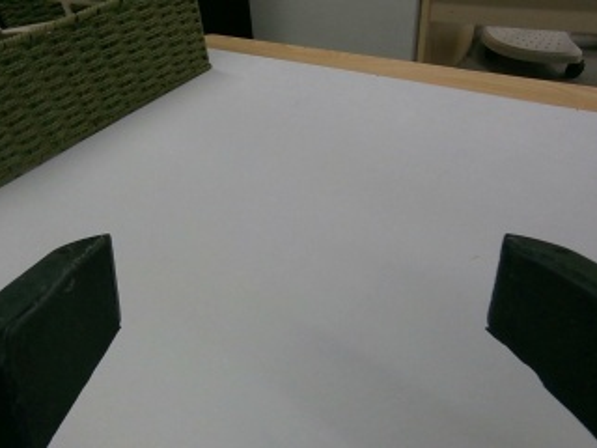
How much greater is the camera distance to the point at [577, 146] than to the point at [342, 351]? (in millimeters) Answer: 116mm
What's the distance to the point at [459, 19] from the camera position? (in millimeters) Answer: 1370mm
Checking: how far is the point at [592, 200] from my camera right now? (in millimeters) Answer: 300mm
